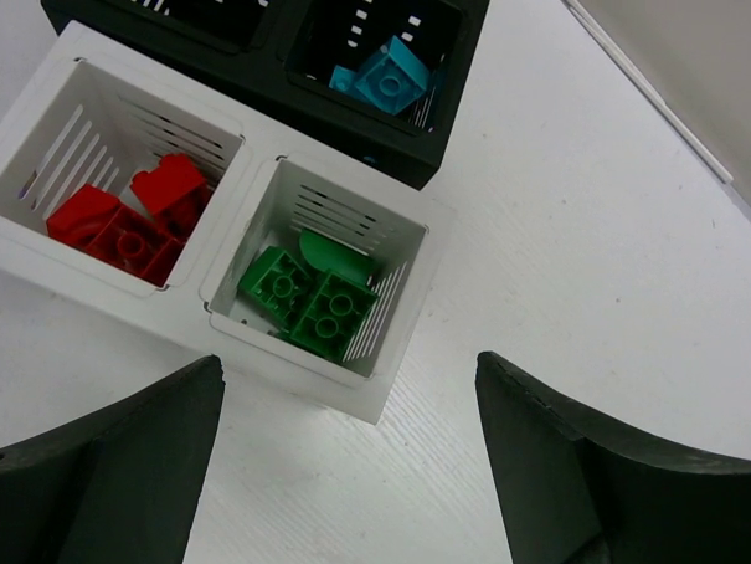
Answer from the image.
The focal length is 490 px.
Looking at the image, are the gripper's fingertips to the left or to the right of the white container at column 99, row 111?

Right

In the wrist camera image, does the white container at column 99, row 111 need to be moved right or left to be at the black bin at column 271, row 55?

Right

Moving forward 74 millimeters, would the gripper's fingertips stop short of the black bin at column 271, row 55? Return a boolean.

True

